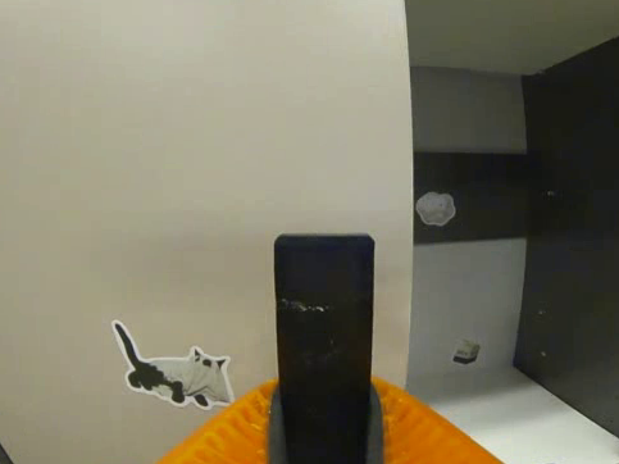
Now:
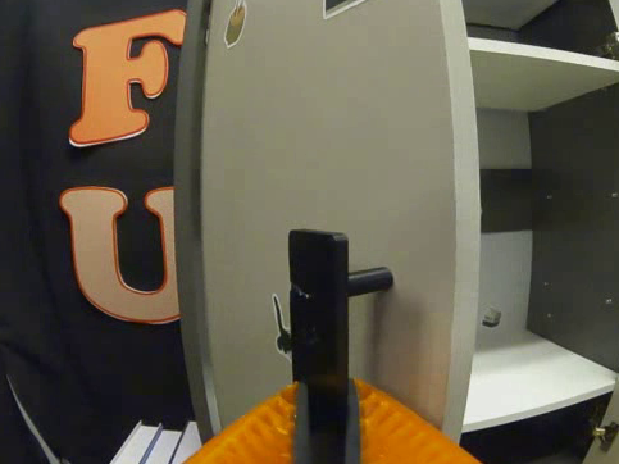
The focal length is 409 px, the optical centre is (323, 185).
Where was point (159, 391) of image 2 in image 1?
hidden
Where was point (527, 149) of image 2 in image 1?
[521, 129]
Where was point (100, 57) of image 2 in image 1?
hidden
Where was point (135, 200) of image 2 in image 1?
hidden
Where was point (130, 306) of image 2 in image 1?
hidden
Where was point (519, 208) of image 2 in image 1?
[512, 207]
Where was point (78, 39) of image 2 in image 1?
hidden
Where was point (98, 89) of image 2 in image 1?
hidden
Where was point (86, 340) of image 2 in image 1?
hidden
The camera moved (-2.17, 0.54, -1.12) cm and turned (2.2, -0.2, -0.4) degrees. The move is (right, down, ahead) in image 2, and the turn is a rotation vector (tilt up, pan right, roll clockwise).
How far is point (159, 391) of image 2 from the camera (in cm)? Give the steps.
Same point in image 1: hidden, so can't triangulate
Depth ≈ 59.1 cm
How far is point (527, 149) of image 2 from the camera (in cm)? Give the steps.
Same point in image 1: (521, 129)
Lens distortion: too large to triangulate
Depth ≈ 51.0 cm
